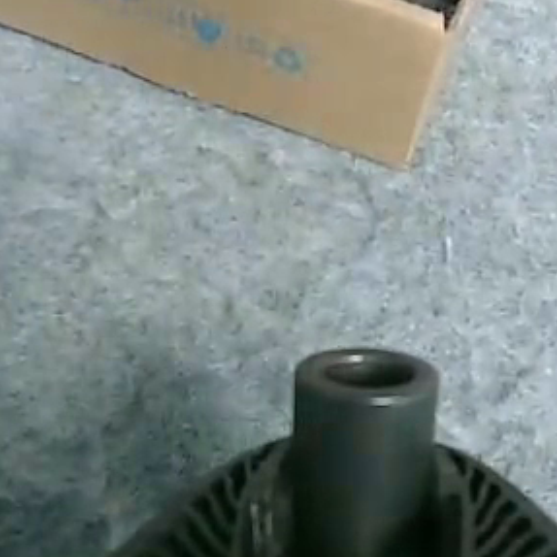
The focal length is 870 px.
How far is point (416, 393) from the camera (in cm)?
11.5
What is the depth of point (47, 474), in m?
0.181
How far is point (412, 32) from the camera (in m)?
0.210
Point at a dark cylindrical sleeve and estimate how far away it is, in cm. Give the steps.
Location: (363, 482)
Edge pixels: (291, 495), (435, 498)
Apparent span = √((435 - 291)² + (498 - 495)²) = 144 px
Real span ≈ 2.0 cm
Depth = focal length · real span / apparent span = 870 · 2.0 / 144 = 12.1 cm
